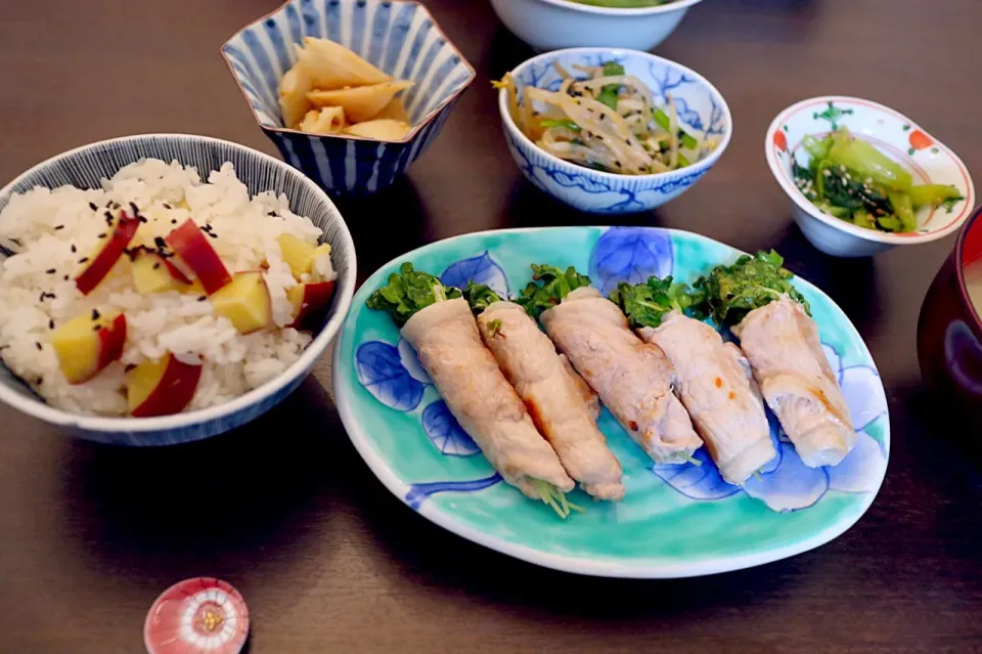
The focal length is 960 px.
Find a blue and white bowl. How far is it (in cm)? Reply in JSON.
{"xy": [617, 185], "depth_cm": 47.0}
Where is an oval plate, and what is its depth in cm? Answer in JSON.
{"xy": [657, 493], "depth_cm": 41.1}
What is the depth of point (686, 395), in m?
0.438
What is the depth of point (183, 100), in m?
0.549
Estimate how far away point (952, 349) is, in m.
0.418
